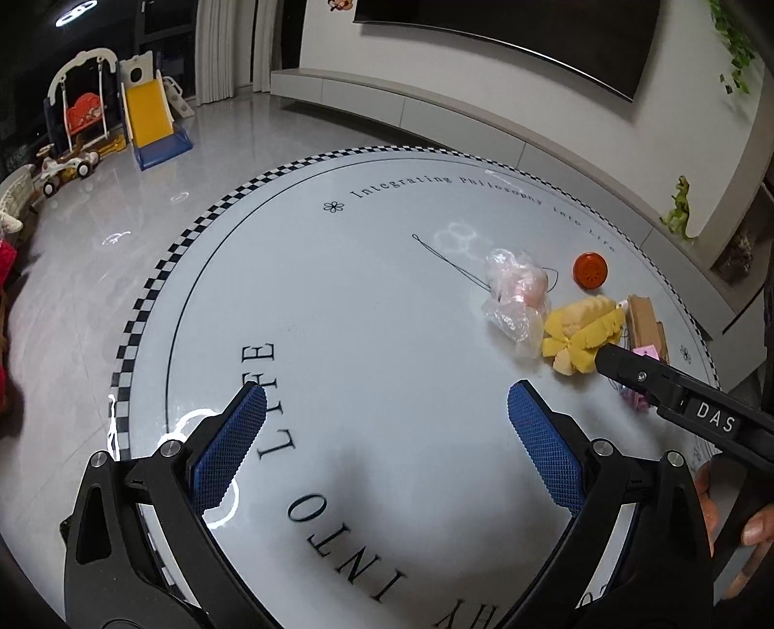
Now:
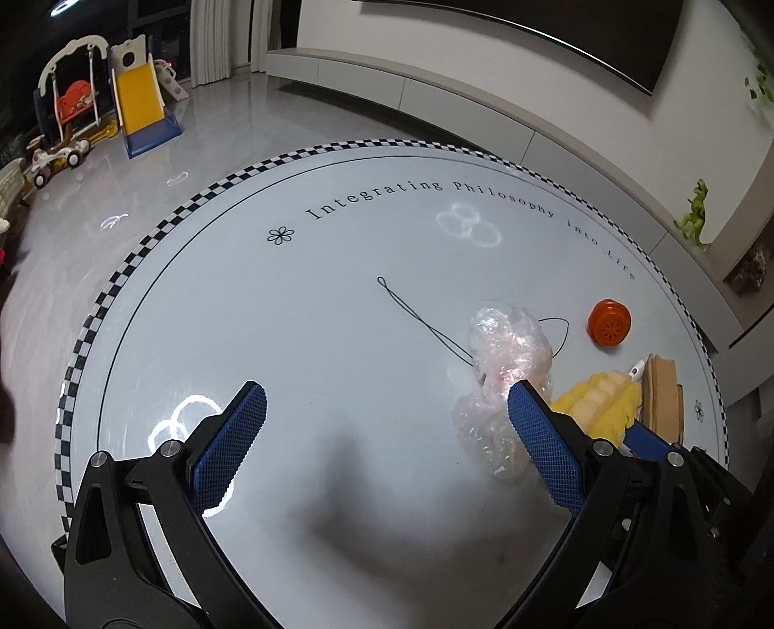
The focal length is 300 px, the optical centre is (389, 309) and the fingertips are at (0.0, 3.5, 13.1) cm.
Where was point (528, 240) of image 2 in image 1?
[521, 218]
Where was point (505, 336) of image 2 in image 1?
[512, 264]
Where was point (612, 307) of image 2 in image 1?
[590, 256]
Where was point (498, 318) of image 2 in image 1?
[505, 254]
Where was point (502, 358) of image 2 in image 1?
[511, 276]
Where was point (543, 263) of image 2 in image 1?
[534, 234]
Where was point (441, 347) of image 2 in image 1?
[465, 280]
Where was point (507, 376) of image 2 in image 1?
[517, 285]
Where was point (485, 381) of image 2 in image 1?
[501, 295]
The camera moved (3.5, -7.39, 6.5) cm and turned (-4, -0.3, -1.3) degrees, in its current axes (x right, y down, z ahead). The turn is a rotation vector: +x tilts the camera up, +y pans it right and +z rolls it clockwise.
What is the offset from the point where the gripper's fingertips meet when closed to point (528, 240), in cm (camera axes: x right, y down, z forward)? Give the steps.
Same point in image 1: (521, 218)
Lens distortion: too large to triangulate
Estimated depth ≈ 31.2 cm
Right of the camera ≈ 16.0 cm
Down from the camera ≈ -7.9 cm
Offset = (right, down, depth) - fingertips = (16.0, -7.9, 31.2) - (0.0, 3.5, 13.1) = (16.0, -11.4, 18.1) cm
Between the fingers? no
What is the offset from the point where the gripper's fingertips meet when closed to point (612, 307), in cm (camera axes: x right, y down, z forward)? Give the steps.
Same point in image 1: (590, 256)
Lens distortion: too large to triangulate
Estimated depth ≈ 21.6 cm
Right of the camera ≈ 20.1 cm
Down from the camera ≈ -0.1 cm
Offset = (right, down, depth) - fingertips = (20.1, -0.1, 21.6) - (0.0, 3.5, 13.1) = (20.1, -3.6, 8.5) cm
Between the fingers? no
